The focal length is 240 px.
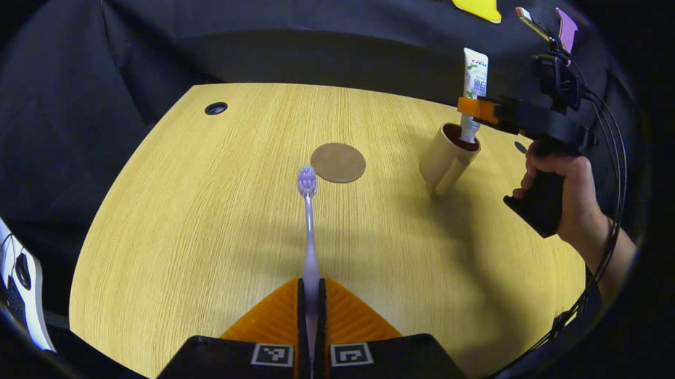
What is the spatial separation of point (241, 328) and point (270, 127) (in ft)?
1.52

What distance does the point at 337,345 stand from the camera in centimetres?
7.0

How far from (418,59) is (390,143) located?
0.31 metres

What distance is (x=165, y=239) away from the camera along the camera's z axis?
0.933 ft

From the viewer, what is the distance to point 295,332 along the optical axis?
0.08m

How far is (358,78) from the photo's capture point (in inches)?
24.24

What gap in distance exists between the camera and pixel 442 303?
0.938 ft

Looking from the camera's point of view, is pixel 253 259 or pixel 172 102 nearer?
pixel 253 259

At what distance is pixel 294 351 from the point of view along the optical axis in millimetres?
67

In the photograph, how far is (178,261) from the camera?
0.27 metres

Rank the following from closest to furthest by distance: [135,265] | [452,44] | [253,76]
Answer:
[135,265] < [452,44] < [253,76]

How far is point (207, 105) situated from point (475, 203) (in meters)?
0.70

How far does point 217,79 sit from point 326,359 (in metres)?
0.78

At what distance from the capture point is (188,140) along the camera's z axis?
1.394 feet

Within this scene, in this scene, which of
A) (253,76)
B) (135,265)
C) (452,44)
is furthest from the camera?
(253,76)

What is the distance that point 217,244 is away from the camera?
0.984ft

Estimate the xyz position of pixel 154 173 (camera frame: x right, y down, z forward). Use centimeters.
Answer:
(-36.1, -3.7, 35.6)

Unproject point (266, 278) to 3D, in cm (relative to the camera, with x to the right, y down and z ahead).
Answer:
(-9.4, 13.8, 28.2)

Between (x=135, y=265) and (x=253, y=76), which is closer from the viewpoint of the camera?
(x=135, y=265)

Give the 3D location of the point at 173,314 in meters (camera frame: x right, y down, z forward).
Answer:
(-0.220, 0.199, 0.217)

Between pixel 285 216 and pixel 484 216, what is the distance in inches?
15.02

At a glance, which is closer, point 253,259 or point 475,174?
point 253,259

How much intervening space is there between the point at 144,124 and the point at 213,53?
1.266ft
